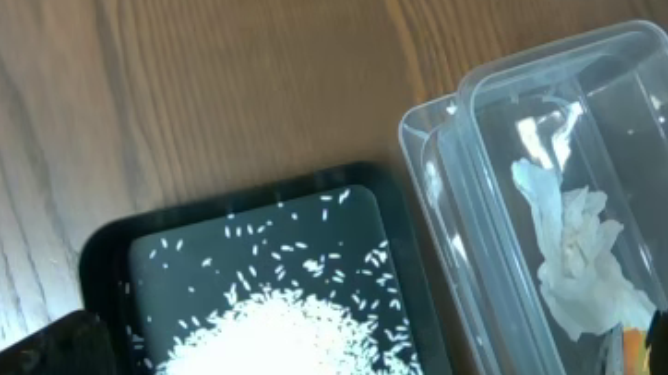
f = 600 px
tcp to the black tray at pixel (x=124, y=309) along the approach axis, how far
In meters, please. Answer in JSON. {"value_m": 0.20}
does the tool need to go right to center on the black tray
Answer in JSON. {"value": false}
